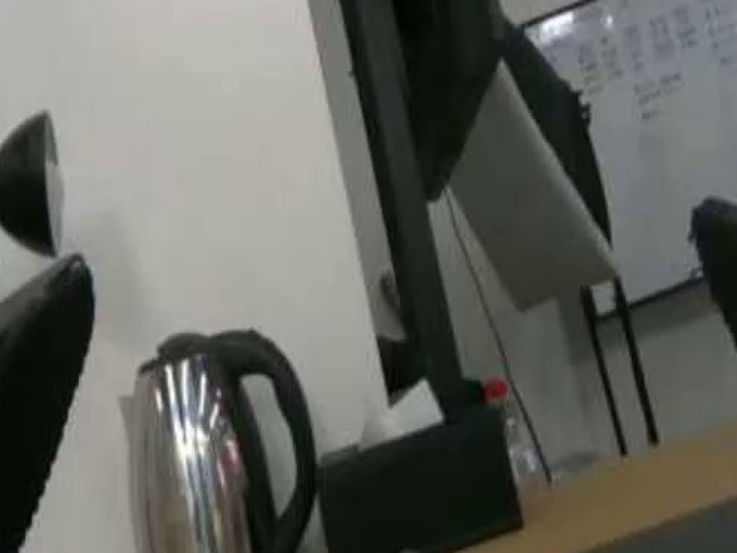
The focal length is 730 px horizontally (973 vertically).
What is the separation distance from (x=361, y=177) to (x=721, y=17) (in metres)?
1.51

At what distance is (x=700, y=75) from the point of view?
288.4 centimetres

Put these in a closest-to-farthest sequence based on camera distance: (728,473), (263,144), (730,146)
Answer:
(728,473)
(263,144)
(730,146)

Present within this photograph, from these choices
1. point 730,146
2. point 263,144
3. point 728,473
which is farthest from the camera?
point 730,146

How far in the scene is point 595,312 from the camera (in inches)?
115.42

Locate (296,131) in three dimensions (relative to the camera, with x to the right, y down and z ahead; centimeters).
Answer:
(-9.9, -15.0, 98.4)

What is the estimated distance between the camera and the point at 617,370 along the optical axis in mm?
2925

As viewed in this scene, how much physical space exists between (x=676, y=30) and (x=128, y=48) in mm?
2516

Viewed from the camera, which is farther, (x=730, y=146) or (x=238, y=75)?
(x=730, y=146)

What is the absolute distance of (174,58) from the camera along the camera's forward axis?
987mm

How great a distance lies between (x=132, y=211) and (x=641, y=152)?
239.4cm

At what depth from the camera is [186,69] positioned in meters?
0.99

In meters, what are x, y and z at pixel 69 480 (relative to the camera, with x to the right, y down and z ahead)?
(-0.411, 0.210, 0.988)

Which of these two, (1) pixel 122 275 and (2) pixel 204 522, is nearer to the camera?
(2) pixel 204 522

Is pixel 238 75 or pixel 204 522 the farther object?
pixel 238 75

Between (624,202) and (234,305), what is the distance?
7.468 feet

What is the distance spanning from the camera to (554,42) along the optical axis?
291.4 centimetres

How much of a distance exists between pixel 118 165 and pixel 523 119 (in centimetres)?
119.6

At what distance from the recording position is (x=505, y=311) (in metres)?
2.96

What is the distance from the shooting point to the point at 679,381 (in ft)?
9.71

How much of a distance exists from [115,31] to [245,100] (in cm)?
20.5

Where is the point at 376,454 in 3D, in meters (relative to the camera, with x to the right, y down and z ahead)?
(0.008, 0.150, 0.839)

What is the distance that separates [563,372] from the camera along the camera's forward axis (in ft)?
9.69
